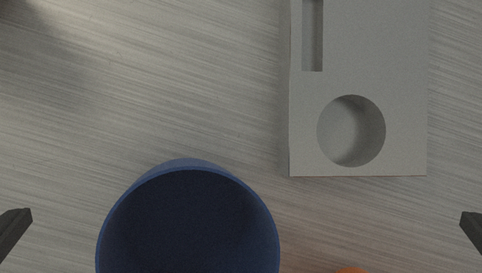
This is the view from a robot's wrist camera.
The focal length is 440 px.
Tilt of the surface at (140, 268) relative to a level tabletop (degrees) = 87
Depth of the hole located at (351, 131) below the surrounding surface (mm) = 21
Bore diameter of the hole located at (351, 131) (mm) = 41
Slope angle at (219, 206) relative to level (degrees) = 0
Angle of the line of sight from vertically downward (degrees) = 8
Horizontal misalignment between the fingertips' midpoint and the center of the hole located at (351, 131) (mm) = 82
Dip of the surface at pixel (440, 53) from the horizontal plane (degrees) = 0
